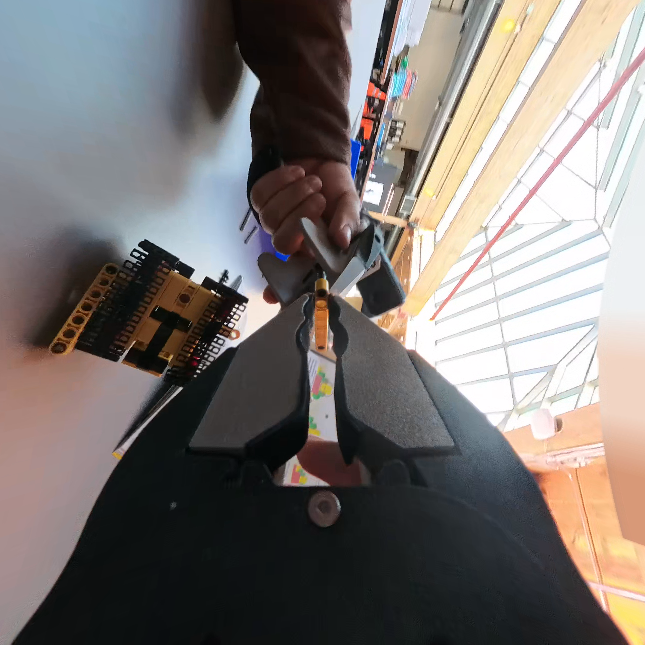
real distance the model @ [150, 314] to the spot at [354, 450]:
15 centimeters
real distance the yellow lego beam @ [321, 317] to the spot at [292, 82]:
22 centimeters
real distance the spot at [131, 51] to the spot at [164, 243]:
11 centimeters
real distance the spot at [44, 533] to the spot at [269, 271]:
22 centimeters
farthest of the model @ [150, 314] and the yellow lego beam @ [321, 317]:
the model
the spot at [292, 82] z distance from camera:
23 centimeters
estimated depth of the spot at [44, 533]:
17 centimeters
